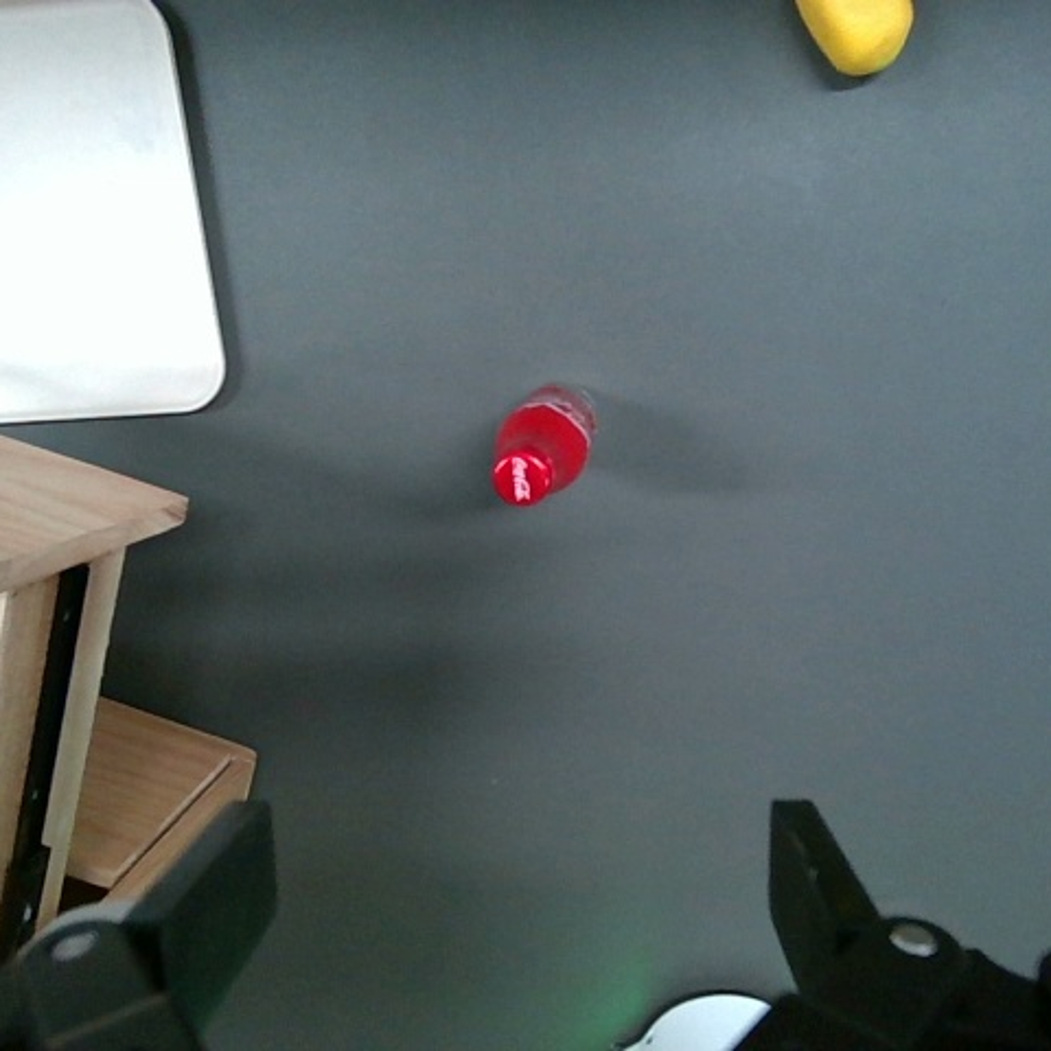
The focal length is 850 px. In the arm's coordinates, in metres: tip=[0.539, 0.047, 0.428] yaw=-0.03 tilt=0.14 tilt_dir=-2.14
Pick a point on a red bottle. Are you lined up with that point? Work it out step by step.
Red bottle: at (548, 432)
Spot straight below the gripper: (601, 443)
Gap right in the picture ≈ -0.022 m
Gap up in the picture ≈ 0.029 m
Picture right, in the arm's axes = (cos(yaw), sin(yaw)) = (cos(-0.03), sin(-0.03)) = (1.000, -0.030)
Picture up, in the arm's axes = (-sin(yaw), cos(yaw)) = (0.030, 1.000)
Move = gap right × picture right + gap up × picture up = -0.022 × (1.000, -0.030) + 0.029 × (0.030, 1.000) = (-0.021, 0.030) m
Goal = tip + move = (0.539, 0.047) + (-0.021, 0.030) = (0.518, 0.077) m
Length of the move = √((-0.021)² + 0.030²) = 0.037 m
Lined up (within 0.02 m)? 0.037 ≥ 0.02, so no
